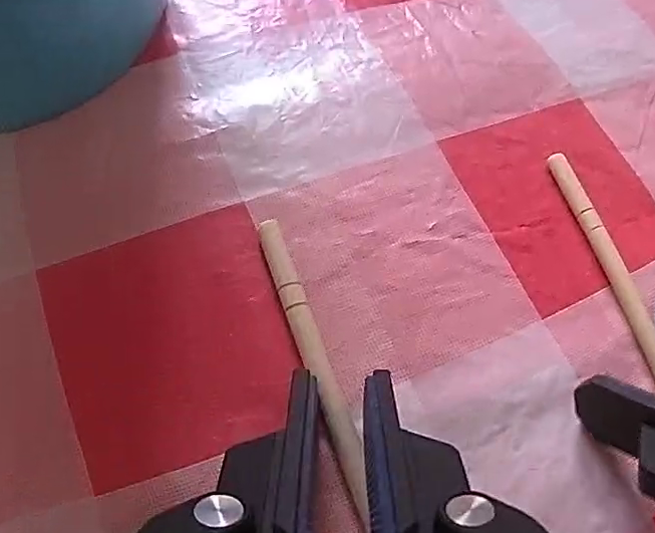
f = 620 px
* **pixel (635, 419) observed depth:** 11.5 centimeters
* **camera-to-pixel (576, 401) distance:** 13.0 centimeters
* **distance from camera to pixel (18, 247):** 14.1 centimeters
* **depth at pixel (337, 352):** 13.7 centimeters
